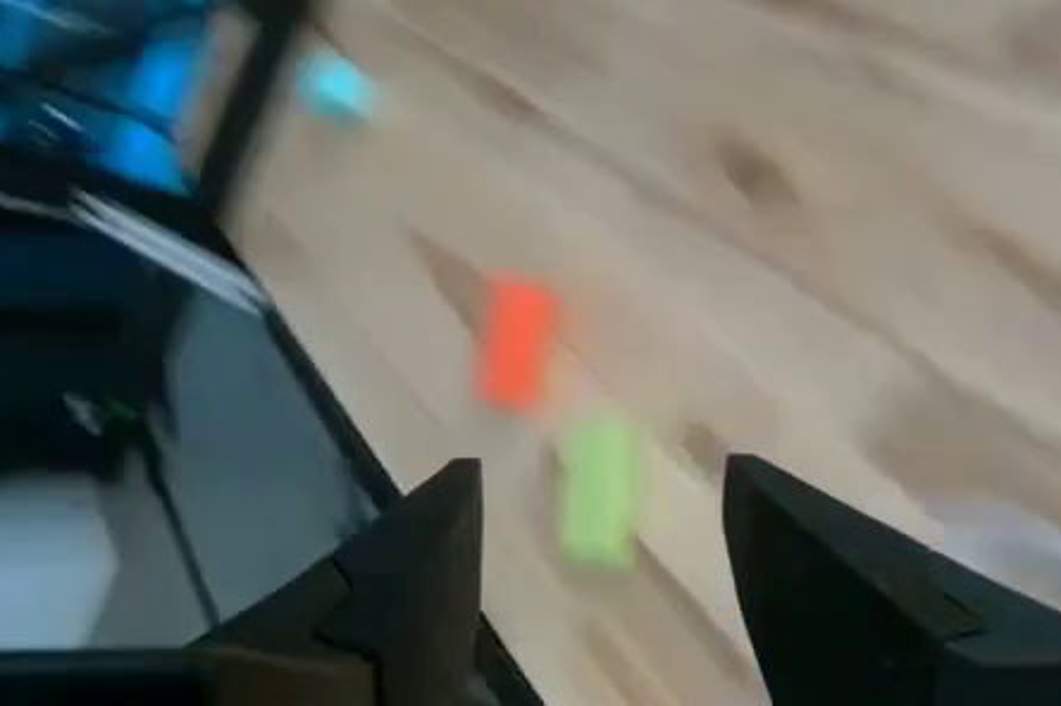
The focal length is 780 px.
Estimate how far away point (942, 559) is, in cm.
7.5
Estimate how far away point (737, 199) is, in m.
0.33
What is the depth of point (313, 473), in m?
0.52
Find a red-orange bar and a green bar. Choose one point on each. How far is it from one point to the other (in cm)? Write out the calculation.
Red-orange bar: at (518, 342), depth: about 38.8 cm
Green bar: at (594, 492), depth: about 34.8 cm
Offset in the image plane: about 7.7 cm
Depth offset = 38.8 - 34.8 = 4.0 cm
Distance = sqrt(offset in the image plane^2 + depth offset^2) = sqrt(7.7^2 + 4.0^2) = 8.7 cm
